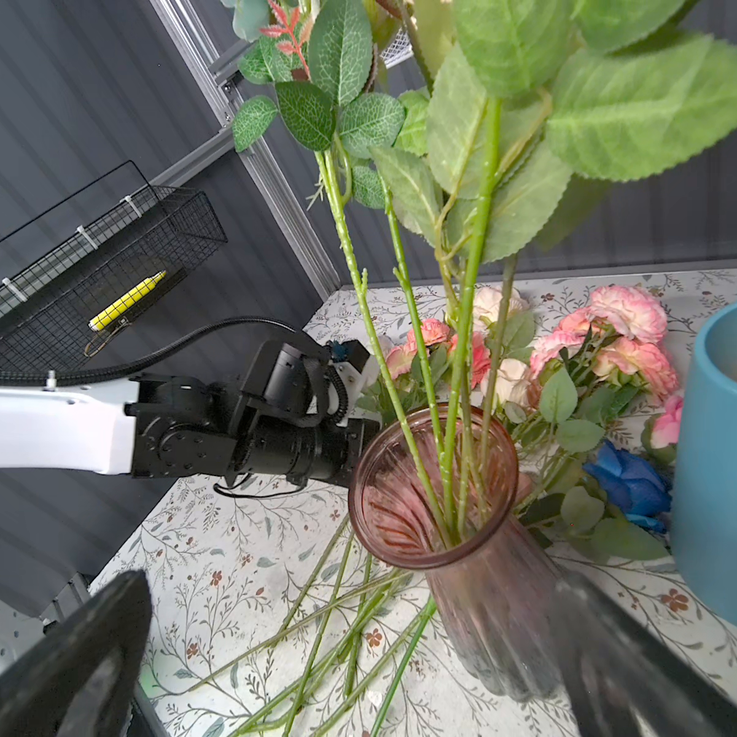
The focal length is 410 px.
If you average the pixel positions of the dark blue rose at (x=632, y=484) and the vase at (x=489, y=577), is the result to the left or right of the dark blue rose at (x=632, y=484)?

left

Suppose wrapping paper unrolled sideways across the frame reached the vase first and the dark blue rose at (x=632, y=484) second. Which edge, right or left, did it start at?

left

